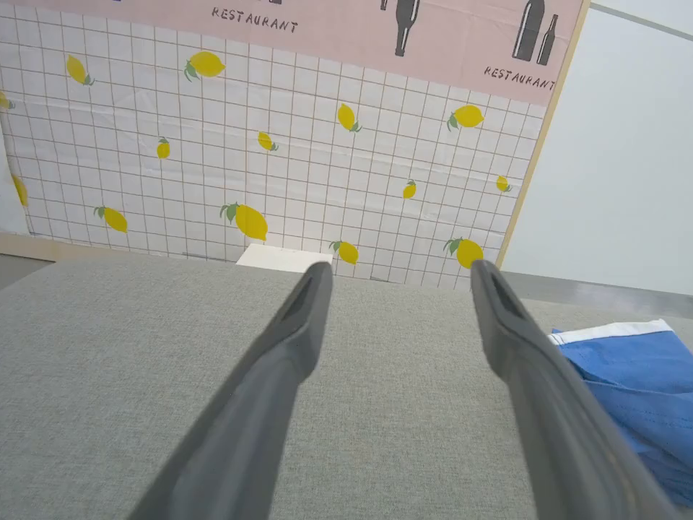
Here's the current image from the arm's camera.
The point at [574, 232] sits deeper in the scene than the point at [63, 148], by 0.175m.
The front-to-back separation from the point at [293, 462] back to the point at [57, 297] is 0.136m.
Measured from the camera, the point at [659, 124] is 0.887m away.
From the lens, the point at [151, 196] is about 0.928m away.
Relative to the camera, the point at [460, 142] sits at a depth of 0.815m.
